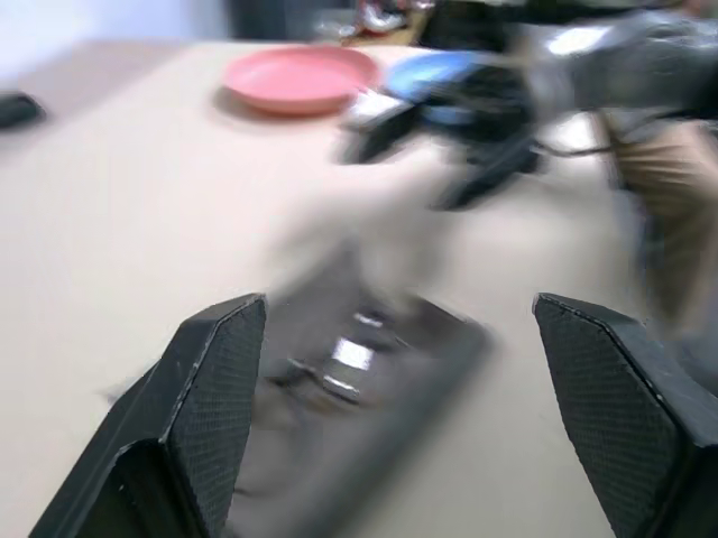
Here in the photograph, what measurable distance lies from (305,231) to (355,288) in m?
0.073

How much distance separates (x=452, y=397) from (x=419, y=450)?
35 millimetres

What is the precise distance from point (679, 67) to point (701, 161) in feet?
2.446

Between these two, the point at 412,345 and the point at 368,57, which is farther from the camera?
the point at 368,57

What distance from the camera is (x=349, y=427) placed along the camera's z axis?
0.226 m

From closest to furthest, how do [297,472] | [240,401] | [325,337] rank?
1. [240,401]
2. [297,472]
3. [325,337]

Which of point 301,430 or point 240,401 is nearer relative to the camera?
point 240,401

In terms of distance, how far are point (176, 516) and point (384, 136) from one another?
271mm

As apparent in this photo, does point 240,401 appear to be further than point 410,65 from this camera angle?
No

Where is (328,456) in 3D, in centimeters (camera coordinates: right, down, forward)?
(-1.6, 9.1, 21.6)

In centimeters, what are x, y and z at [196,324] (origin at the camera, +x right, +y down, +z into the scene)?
(-2.9, 0.9, 7.7)

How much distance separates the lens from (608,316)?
79mm

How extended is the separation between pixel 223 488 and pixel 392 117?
26.5cm

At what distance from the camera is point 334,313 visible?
0.281 m

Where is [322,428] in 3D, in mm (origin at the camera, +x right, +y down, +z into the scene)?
(-19, 81, 227)

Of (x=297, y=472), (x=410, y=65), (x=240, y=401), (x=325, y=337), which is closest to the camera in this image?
(x=240, y=401)

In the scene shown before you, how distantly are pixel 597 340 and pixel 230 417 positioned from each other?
0.065 m

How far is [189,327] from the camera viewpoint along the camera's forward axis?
7.6 centimetres

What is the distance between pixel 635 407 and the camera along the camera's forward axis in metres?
0.066

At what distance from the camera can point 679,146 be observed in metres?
0.882

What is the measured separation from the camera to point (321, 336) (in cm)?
26.9

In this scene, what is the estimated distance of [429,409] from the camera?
0.230 metres

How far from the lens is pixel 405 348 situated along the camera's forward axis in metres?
0.259
